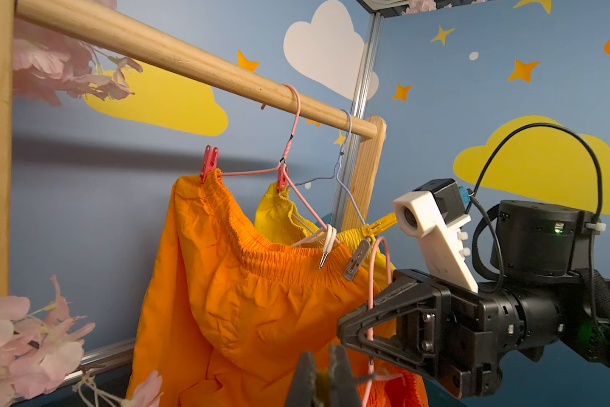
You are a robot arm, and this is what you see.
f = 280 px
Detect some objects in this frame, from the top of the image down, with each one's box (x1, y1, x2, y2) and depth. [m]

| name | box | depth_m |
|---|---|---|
| pink artificial flower | [13, 38, 70, 79] | 0.205 |
| pink artificial flower | [44, 275, 71, 326] | 0.205 |
| pink artificial flower | [8, 318, 95, 390] | 0.191 |

